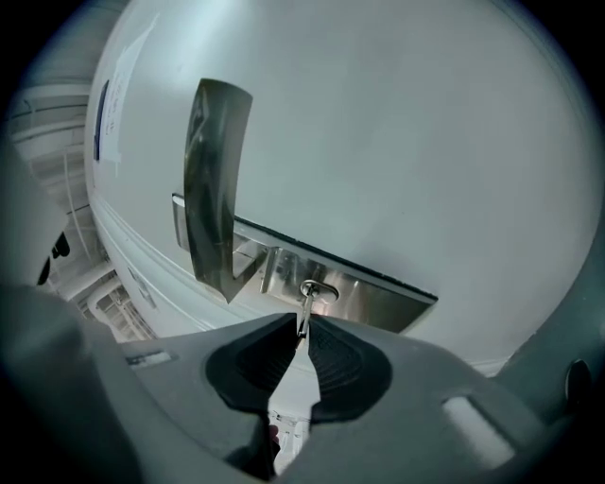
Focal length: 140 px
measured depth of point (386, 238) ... 10 cm
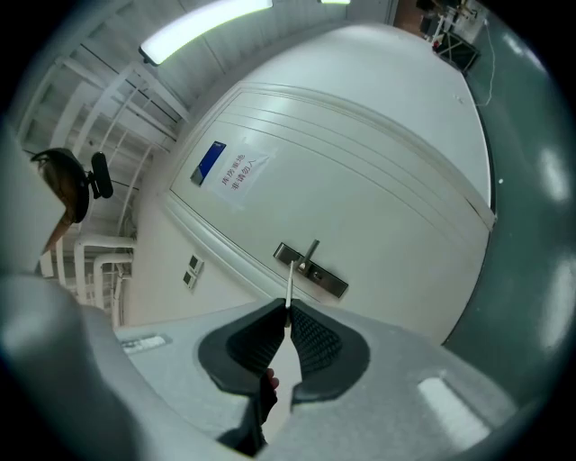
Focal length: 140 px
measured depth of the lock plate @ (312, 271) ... 53 cm
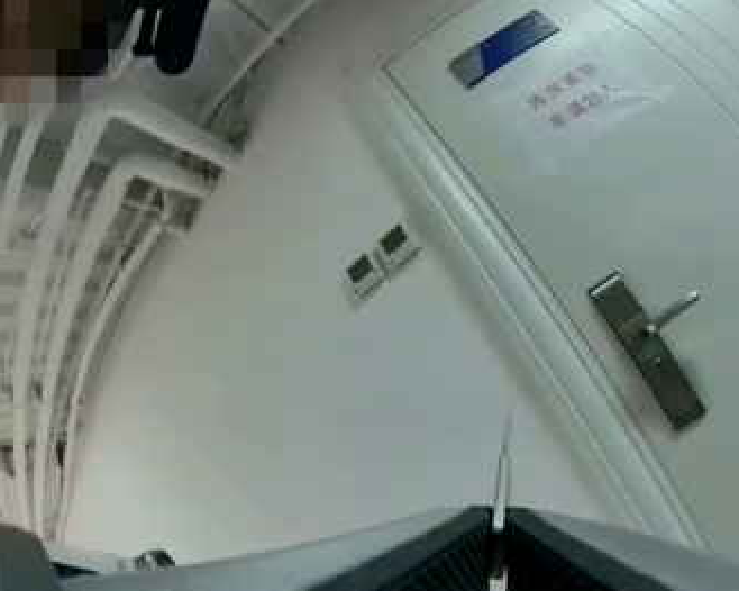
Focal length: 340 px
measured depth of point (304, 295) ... 96 cm
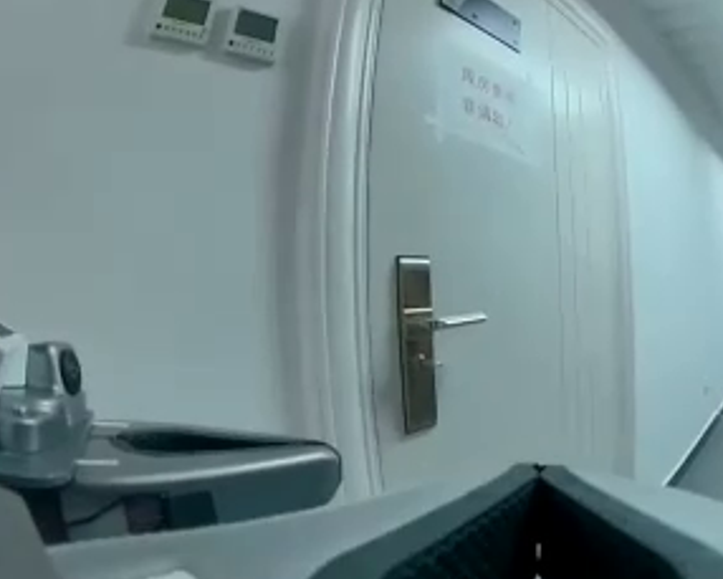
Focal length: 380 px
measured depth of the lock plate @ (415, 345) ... 71 cm
